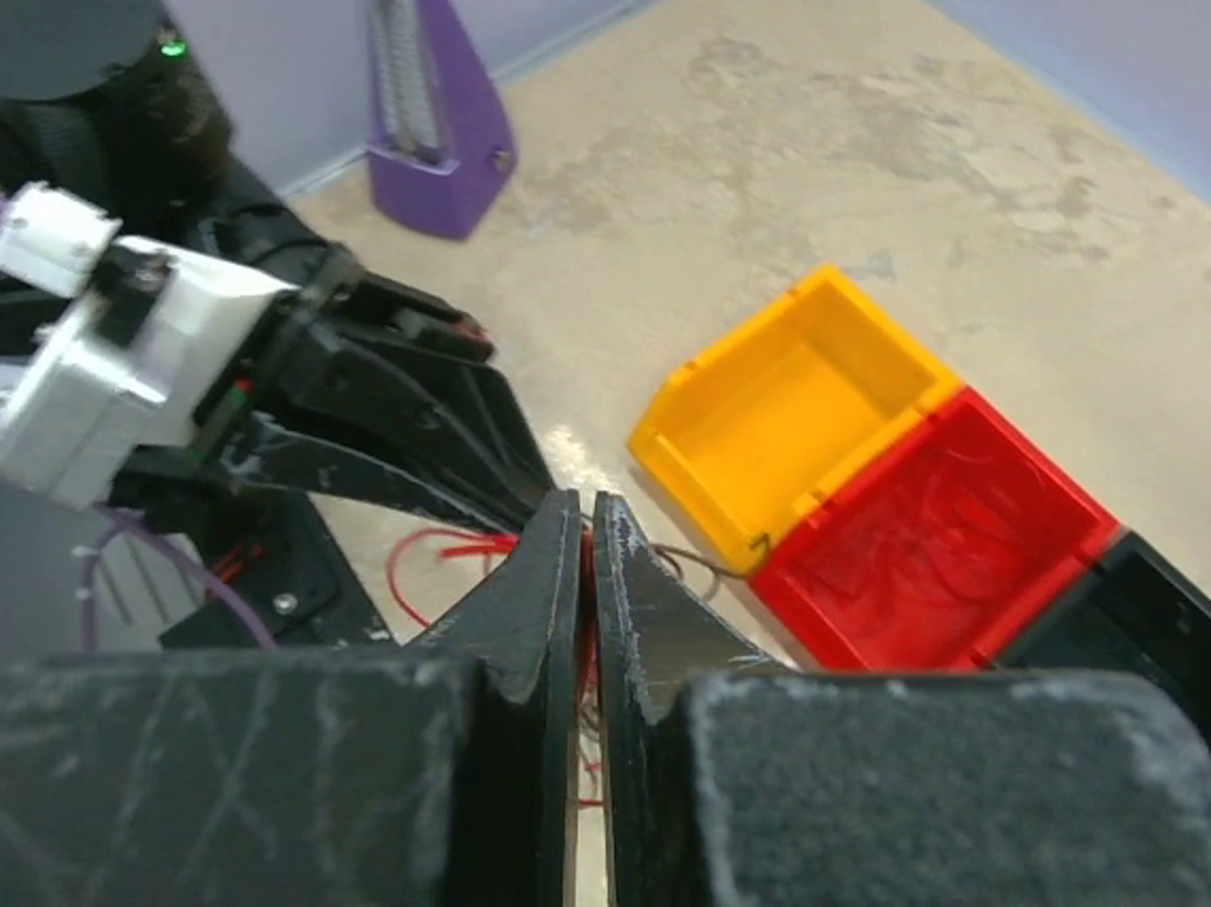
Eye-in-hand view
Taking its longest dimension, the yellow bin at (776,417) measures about 7 inches.
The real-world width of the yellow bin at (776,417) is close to 5 inches.
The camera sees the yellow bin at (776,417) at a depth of 24 inches.
